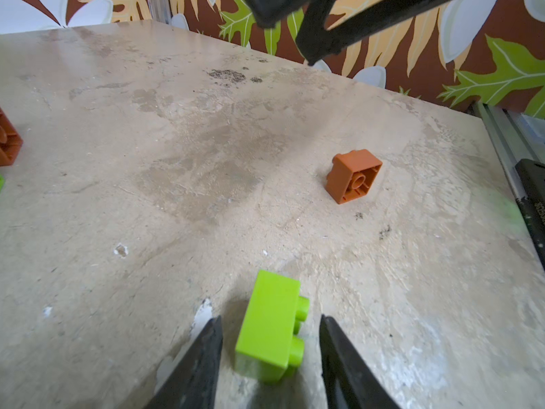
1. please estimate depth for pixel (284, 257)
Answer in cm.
14.6 cm
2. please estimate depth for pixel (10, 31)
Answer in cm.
38.4 cm
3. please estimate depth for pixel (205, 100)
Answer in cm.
28.1 cm
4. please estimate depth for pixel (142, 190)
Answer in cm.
16.8 cm
